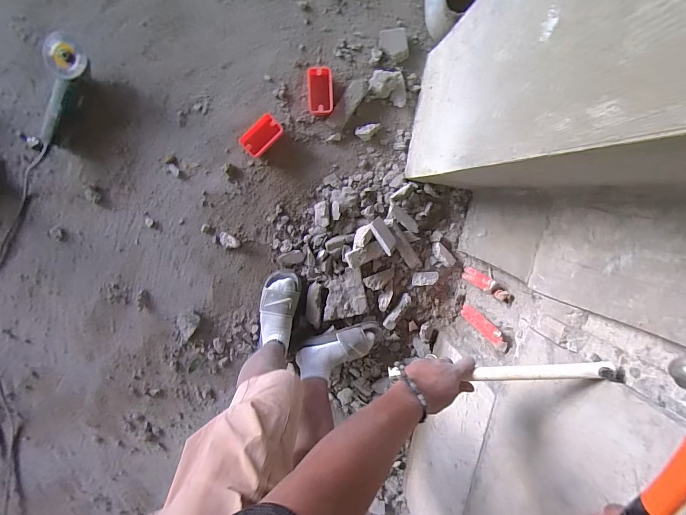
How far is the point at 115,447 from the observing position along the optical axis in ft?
3.409

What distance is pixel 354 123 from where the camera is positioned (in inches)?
37.16

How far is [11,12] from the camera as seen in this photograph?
858 mm

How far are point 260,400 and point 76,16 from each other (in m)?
1.019

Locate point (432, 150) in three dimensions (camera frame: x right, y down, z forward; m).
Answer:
(0.197, -0.235, 0.770)

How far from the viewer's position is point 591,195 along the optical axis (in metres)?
0.555

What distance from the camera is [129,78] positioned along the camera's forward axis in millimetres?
897

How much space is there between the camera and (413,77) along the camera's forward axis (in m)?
0.934

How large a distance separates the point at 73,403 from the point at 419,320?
3.381ft

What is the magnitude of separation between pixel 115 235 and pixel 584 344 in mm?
1103

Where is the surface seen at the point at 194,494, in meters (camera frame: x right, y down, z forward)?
(-0.167, 0.266, 0.394)

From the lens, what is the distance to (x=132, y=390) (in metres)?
1.031

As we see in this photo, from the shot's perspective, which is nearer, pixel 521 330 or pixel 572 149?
pixel 572 149

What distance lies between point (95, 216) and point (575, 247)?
1.137 m

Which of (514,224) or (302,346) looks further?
(302,346)

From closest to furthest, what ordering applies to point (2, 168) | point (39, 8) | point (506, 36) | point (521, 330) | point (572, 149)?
point (572, 149), point (506, 36), point (521, 330), point (39, 8), point (2, 168)

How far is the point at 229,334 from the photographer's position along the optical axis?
1.029 meters

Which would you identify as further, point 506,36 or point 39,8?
point 39,8

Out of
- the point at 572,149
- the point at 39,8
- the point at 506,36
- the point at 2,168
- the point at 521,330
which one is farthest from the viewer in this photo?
the point at 2,168

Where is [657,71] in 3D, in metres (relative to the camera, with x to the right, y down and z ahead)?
(0.239, -0.141, 0.265)

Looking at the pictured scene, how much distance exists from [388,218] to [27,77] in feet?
3.272

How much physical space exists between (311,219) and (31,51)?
83.3cm

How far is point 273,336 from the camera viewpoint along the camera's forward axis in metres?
0.962
